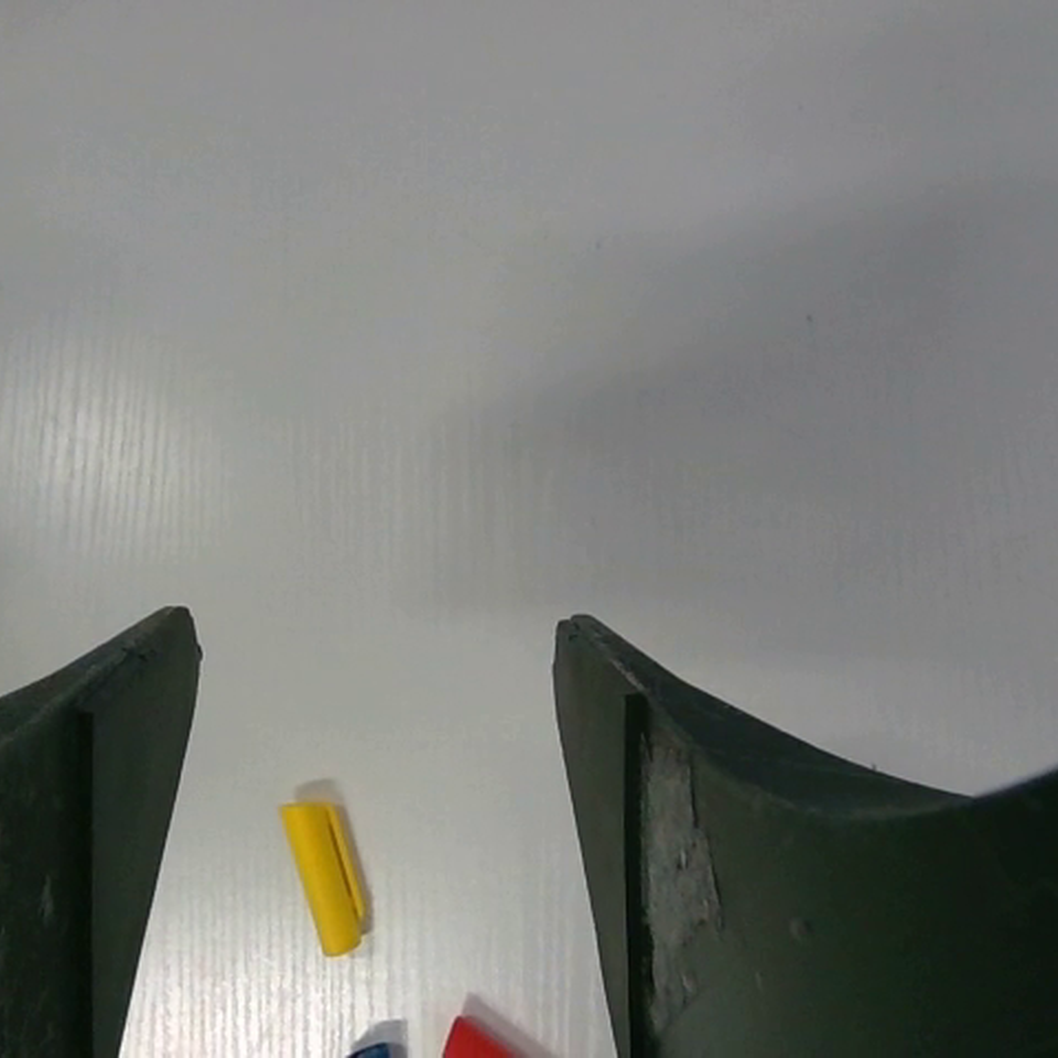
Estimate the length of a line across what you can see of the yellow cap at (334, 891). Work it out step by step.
Real size ≈ 4.0 cm
Endpoints: (307, 802), (351, 948)
Size in the image = √((351 - 307)² + (948 - 802)²) = 152 px
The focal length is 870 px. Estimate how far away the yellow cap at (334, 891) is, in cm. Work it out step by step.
Depth = focal length · real size / size in the image = 870 · 4.0 / 152 = 22.9 cm
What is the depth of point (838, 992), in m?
0.057
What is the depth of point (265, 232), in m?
0.273
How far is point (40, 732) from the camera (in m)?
0.090
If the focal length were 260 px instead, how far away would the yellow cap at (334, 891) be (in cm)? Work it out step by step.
Depth = focal length · real size / size in the image = 260 · 4.0 / 152 = 6.8 cm
